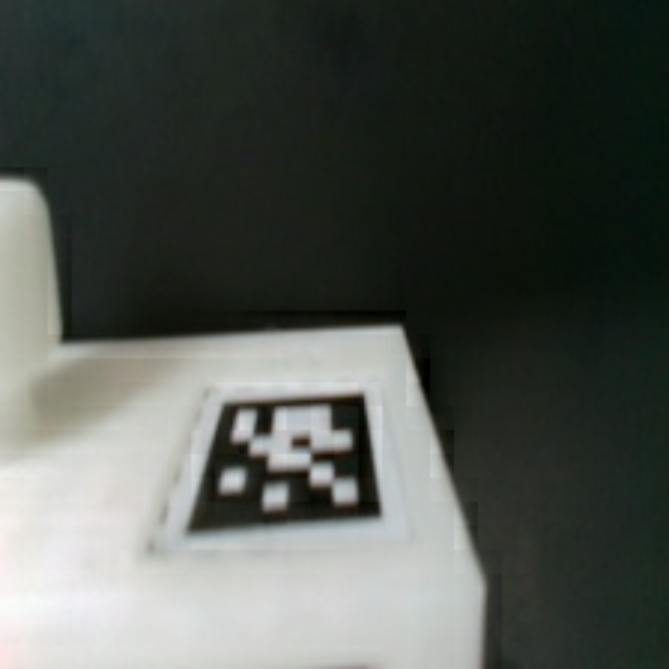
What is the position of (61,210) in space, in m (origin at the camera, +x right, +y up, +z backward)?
(-0.049, 0.012, -0.083)

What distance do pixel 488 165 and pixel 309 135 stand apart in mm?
33

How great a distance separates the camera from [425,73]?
0.08 m

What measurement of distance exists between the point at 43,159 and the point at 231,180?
0.104 feet

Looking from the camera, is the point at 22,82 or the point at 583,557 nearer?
the point at 22,82

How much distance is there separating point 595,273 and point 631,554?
3.7 cm

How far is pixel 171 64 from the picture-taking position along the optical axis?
0.08 meters

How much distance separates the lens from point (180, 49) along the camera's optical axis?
0.08 meters

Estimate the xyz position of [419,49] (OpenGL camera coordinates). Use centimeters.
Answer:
(1.4, 2.7, -8.2)

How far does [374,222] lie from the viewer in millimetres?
86

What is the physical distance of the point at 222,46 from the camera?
80mm

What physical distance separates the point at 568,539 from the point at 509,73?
55mm

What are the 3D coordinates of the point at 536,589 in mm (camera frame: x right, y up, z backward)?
(42, -31, -100)

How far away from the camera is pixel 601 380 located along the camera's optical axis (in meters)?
0.09

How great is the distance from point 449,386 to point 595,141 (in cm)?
3.6

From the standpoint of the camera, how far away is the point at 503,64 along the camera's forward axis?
83 millimetres

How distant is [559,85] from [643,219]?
2.3cm

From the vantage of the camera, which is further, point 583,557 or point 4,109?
point 583,557

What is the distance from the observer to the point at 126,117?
0.266 ft

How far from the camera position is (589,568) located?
3.95 inches
